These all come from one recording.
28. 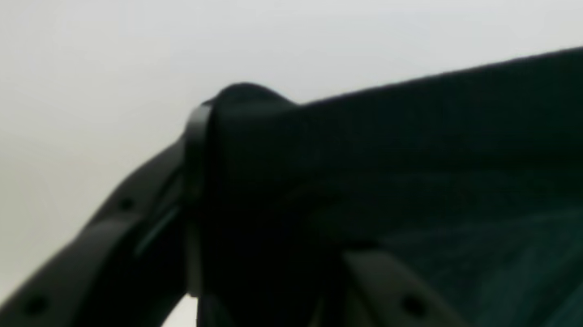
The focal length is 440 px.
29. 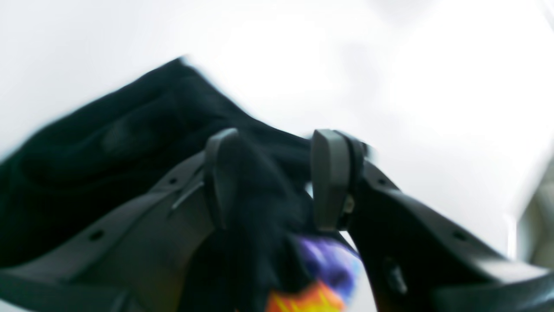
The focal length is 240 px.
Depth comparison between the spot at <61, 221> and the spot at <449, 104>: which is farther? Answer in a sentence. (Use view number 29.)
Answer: The spot at <449, 104> is deeper.
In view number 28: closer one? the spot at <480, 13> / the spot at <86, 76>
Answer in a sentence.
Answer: The nearer one is the spot at <86, 76>.
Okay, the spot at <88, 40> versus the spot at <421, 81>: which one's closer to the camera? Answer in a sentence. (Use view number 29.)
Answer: That's the spot at <88, 40>.
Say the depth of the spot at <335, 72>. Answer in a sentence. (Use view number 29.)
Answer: The depth is 237 mm.
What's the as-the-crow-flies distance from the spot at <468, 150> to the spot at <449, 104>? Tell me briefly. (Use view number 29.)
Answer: Close to 59 mm.
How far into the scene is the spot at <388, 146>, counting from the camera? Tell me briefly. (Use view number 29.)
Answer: 241 mm from the camera.
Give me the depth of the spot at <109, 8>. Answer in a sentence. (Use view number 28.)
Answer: The depth is 387 mm.
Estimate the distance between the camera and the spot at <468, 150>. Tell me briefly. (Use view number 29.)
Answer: Around 276 mm.
